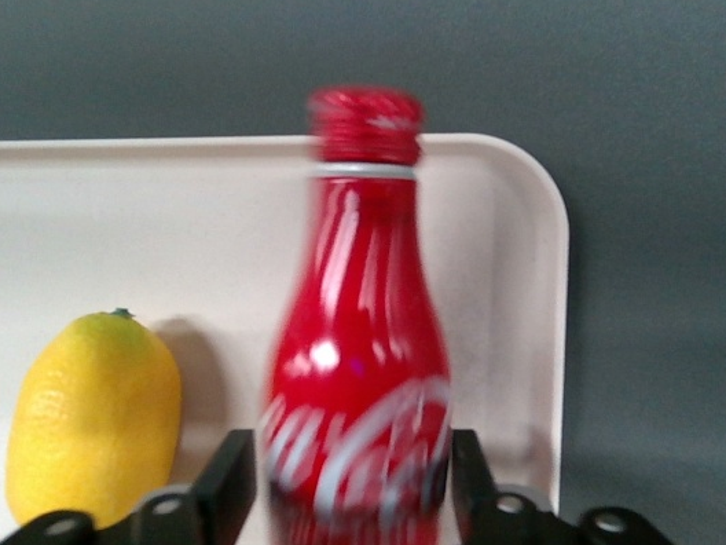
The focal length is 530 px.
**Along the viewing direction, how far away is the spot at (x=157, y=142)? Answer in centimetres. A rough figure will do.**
22 centimetres

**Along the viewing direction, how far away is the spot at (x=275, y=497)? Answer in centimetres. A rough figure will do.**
12 centimetres

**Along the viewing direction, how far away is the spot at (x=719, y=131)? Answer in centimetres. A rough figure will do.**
18 centimetres

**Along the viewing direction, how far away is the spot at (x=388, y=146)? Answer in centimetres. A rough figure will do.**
11 centimetres

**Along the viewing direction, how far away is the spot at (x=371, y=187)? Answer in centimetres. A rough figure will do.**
11 centimetres

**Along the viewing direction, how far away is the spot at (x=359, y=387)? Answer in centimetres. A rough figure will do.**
11 centimetres

